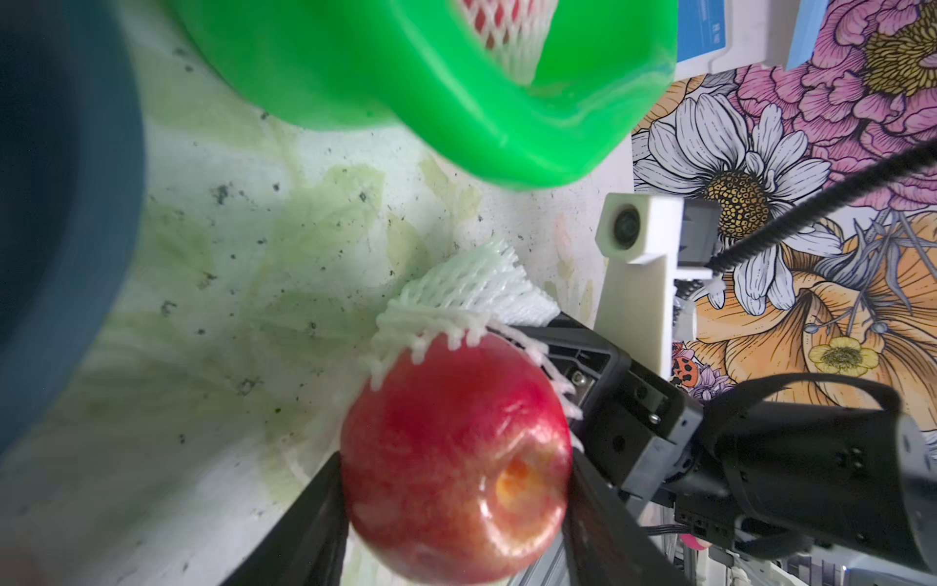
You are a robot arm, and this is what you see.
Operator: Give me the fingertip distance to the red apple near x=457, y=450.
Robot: 1.1 inches
